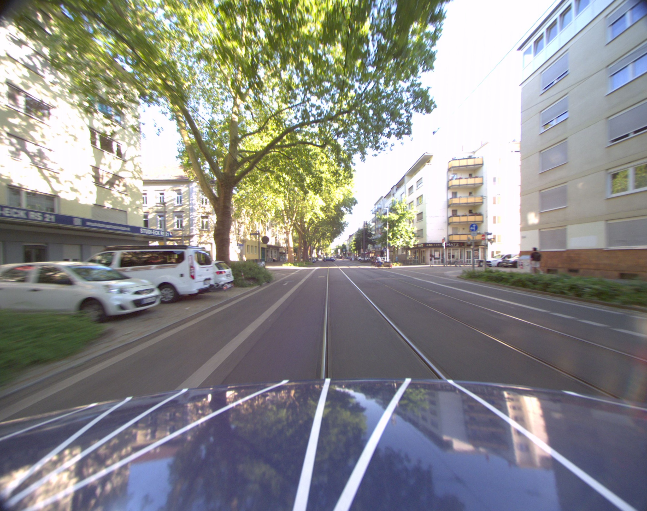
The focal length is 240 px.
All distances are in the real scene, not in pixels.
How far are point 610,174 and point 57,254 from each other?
3227 cm

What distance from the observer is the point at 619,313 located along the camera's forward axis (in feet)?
22.7

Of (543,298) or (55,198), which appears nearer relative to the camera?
(543,298)

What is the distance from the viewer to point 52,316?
225 inches

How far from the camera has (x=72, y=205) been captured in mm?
16285

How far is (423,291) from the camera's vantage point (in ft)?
35.6

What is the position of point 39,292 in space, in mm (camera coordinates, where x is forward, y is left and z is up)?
(5813, 6761, -891)

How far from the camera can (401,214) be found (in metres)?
35.7

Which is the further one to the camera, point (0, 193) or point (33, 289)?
point (0, 193)

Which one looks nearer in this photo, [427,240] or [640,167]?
[640,167]

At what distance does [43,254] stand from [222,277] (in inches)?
490

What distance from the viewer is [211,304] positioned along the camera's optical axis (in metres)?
8.86

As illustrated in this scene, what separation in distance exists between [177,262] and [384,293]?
8.18 m

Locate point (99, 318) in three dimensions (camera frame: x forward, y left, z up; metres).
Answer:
(5.72, 5.30, -1.50)

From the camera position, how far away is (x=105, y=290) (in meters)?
5.99

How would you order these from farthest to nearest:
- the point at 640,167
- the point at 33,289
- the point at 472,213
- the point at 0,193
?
1. the point at 472,213
2. the point at 0,193
3. the point at 640,167
4. the point at 33,289

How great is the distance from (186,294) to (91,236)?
14.0m

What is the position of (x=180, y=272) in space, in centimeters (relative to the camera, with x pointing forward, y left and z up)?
(839, 498, -61)

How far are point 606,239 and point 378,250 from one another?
59.3m

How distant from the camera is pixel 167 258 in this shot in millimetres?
8483

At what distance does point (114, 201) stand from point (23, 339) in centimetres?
2028

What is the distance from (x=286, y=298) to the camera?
9.93 m

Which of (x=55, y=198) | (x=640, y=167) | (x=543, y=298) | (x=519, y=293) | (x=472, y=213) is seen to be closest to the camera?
(x=543, y=298)
